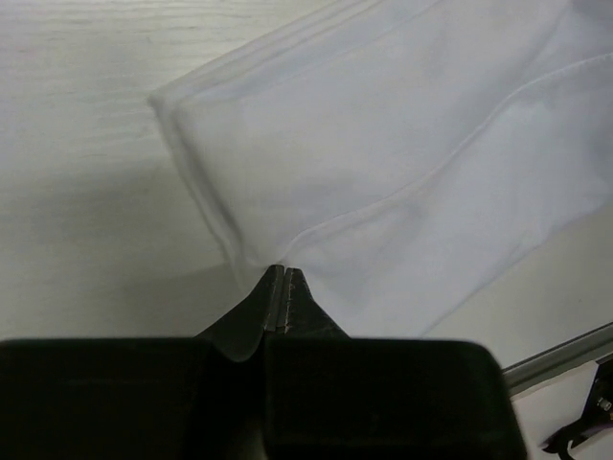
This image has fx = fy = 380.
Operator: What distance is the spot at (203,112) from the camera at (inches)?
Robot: It's roughly 5.6 in from the lens.
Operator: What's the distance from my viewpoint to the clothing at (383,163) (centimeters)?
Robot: 18.6 cm, roughly.
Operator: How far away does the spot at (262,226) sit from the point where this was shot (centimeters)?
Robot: About 16.8 cm from the camera.
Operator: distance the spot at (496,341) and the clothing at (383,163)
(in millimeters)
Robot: Roughly 186 mm.
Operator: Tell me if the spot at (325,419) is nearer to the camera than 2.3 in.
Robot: Yes.
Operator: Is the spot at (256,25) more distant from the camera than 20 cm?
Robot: No.
